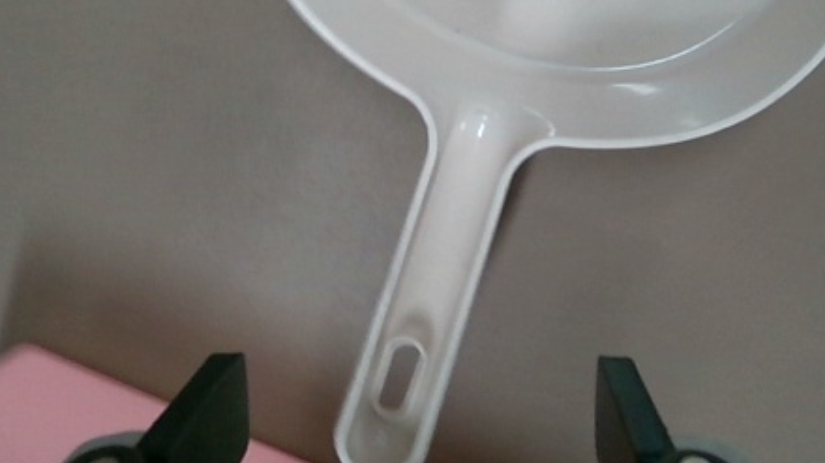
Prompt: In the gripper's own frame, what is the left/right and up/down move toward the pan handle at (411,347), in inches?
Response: left 0.4 in; down 0.9 in

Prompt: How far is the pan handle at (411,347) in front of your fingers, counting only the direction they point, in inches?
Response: 3.9 in

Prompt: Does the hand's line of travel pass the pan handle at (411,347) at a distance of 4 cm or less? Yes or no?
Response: yes

